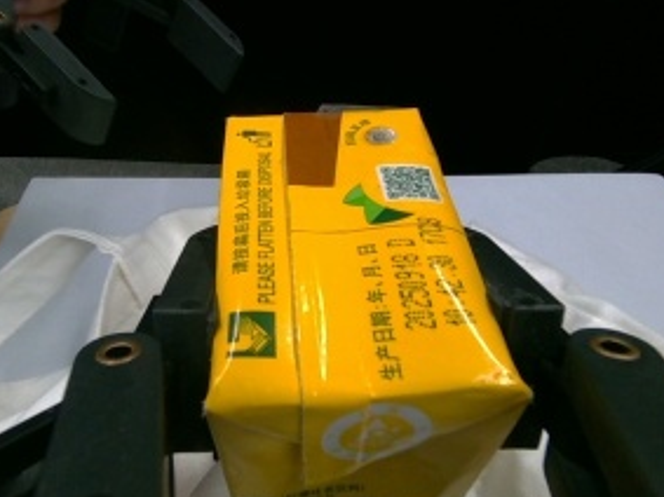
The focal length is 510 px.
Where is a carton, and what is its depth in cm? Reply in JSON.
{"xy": [364, 404], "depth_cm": 6.0}
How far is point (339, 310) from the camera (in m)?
0.067
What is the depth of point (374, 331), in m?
0.065
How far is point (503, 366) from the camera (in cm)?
6.3
